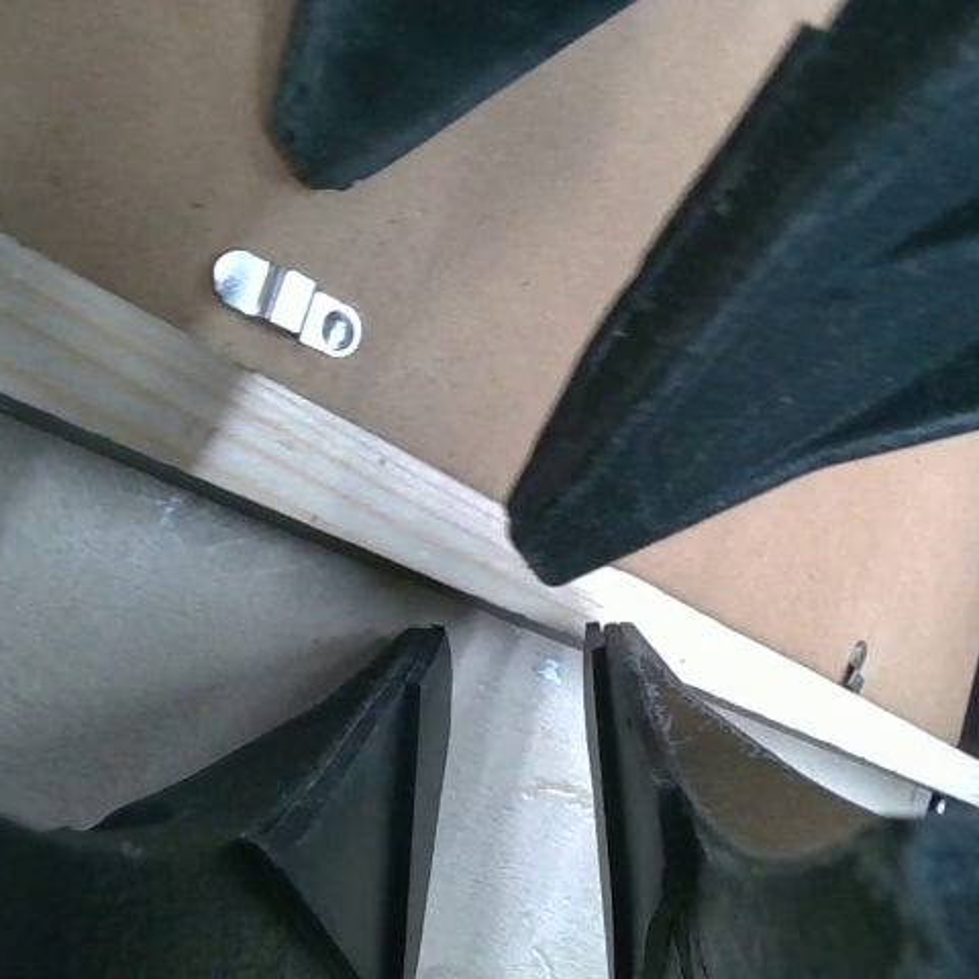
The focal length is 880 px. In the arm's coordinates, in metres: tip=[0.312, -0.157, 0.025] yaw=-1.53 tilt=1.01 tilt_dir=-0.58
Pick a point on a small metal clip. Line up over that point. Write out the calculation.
Small metal clip: pixel (264, 290)
Spot straight below the gripper: (466, 631)
Offset right in the picture ≈ -0.043 m
Offset up in the picture ≈ 0.055 m
Picture right, in the arm's axes = (cos(yaw), sin(yaw)) = (cos(-1.53), sin(-1.53)) = (0.041, -0.999)
Picture up, in the arm's axes = (-sin(yaw), cos(yaw)) = (0.999, 0.041)
Move = offset right * picture right + offset up * picture up = -0.043 * (0.041, -0.999) + 0.055 * (0.999, 0.041) = (0.053, 0.045) m
New position = tip + move = (0.312, -0.157) + (0.053, 0.045) = (0.365, -0.112) m
Distance to move = sqrt(0.053^2 + 0.045^2) = 0.070 m
Already lined up (within 0.02 m)? 0.070 >= 0.02, so no
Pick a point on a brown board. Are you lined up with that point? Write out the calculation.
Brown board: pixel (66, 111)
Spot straight below the gripper: (466, 631)
Offset right in the picture ≈ -0.066 m
Offset up in the picture ≈ 0.073 m
Picture right, in the arm's axes = (cos(yaw), sin(yaw)) = (cos(-1.53), sin(-1.53)) = (0.041, -0.999)
Picture up, in the arm's axes = (-sin(yaw), cos(yaw)) = (0.999, 0.041)
Move = offset right * picture right + offset up * picture up = -0.066 * (0.041, -0.999) + 0.073 * (0.999, 0.041) = (0.070, 0.069) m
New position = tip + move = (0.312, -0.157) + (0.070, 0.069) = (0.382, -0.088) m
Distance to move = sqrt(0.070^2 + 0.069^2) = 0.098 m
Lined up (within 0.02 m)? 0.098 >= 0.02, so no
